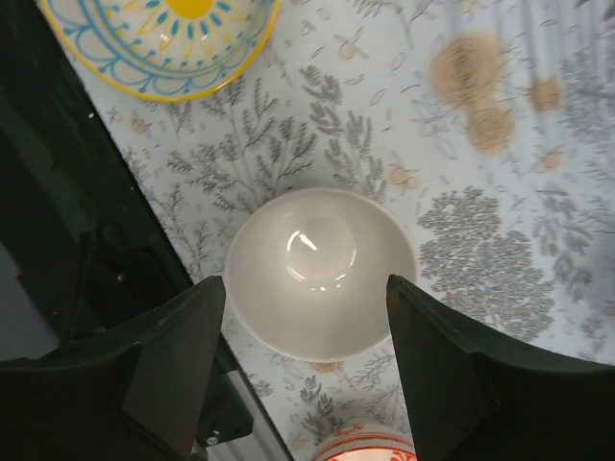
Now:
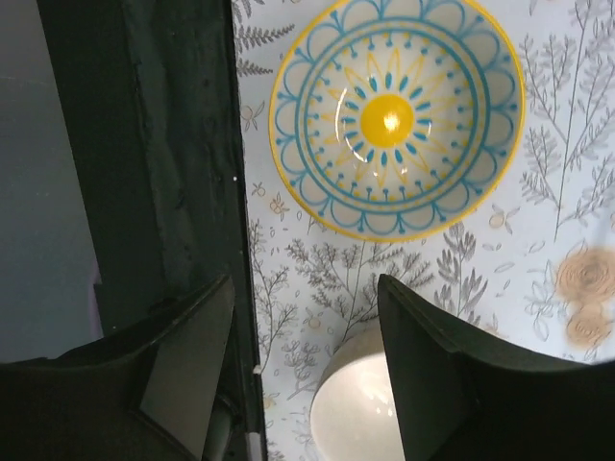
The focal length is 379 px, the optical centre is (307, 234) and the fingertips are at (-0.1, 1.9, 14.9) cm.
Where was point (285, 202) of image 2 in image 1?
[145, 117]
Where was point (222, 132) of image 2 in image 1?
[57, 73]
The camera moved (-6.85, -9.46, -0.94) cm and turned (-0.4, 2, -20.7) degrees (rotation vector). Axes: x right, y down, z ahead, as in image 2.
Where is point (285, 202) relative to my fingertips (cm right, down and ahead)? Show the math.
Match in image 1: (145, 117)
Lens distortion: small
Corrected for the turn = (145, 117) rotated by (0.4, -2, 20.7) degrees = (182, 60)
Shift in y = 60 - 202 = -142 px
Pixels from centre = 60 - 234 = -174 px
Depth = (focal length × move down - pixels from centre × move ahead) / shift = (379 × (-9.46) - (-174) × (-0.94)) / (-142) = (-3585.34 - 163.56) / (-142) = -3748.9 / (-142) = 26.4 cm
Right of the camera = (x - centre x) × depth / focal length = (285 - 307) × 26.4 / 379 = -1.5 cm
Down from the camera = (y - centre y) × depth / focal length = (202 - 234) × 26.4 / 379 = -2.2 cm
From the fingertips = (right, down, depth) - fingertips = (-1.5, -2.2, 26.4) - (-0.1, 1.9, 14.9) = (-1.4, -4.1, 11.5) cm
If I closed now, would that point be between the fingertips? no
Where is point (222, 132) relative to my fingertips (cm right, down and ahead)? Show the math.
Match in image 1: (57, 73)
Lens distortion: small
Corrected for the turn = (57, 73) rotated by (0.4, -2, 20.7) degrees = (113, -16)
Shift in y = -16 - 132 = -148 px
Pixels from centre = -16 - 234 = -250 px
Depth = (focal length × move down - pixels from centre × move ahead) / shift = (379 × (-9.46) - (-250) × (-0.94)) / (-148) = (-3585.34 - 235) / (-148) = -3820.34 / (-148) = 25.8 cm
Right of the camera = (x - centre x) × depth / focal length = (222 - 307) × 25.8 / 379 = -5.8 cm
Down from the camera = (y - centre y) × depth / focal length = (132 - 234) × 25.8 / 379 = -6.9 cm
From the fingertips = (right, down, depth) - fingertips = (-5.8, -6.9, 25.8) - (-0.1, 1.9, 14.9) = (-5.7, -8.8, 10.9) cm
If I closed now, would that point be between the fingertips? no
